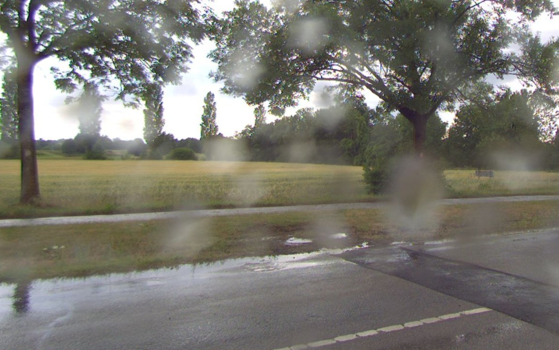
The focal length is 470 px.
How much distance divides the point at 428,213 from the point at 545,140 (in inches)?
2535

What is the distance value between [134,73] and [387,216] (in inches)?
473

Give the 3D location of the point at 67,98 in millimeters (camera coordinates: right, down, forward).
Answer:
(-6722, -2389, 16151)

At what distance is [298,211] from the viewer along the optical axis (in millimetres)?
12033

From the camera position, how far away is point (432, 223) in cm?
1019

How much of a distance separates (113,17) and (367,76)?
32.7 ft

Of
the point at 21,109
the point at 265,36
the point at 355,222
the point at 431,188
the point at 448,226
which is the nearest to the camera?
the point at 448,226

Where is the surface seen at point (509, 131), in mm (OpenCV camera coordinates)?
(34052, -6135, 66141)

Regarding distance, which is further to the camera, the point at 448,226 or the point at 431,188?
the point at 431,188

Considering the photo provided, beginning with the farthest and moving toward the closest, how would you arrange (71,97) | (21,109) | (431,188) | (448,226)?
(431,188) → (71,97) → (21,109) → (448,226)

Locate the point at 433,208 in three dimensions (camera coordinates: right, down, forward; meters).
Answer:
(4.31, 0.91, 12.84)

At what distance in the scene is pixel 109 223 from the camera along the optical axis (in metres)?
10.5

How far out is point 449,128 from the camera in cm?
7086

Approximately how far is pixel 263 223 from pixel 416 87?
10.4 metres

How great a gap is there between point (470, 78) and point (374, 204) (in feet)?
39.5

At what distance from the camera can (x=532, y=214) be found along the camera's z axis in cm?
1140

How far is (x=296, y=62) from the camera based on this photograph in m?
17.9

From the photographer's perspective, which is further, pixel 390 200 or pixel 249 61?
pixel 249 61

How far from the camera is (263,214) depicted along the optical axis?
452 inches

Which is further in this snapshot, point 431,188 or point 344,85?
point 344,85

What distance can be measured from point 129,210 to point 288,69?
7.18 meters

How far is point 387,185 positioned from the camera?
62.6 feet

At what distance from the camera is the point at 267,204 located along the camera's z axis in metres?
14.5
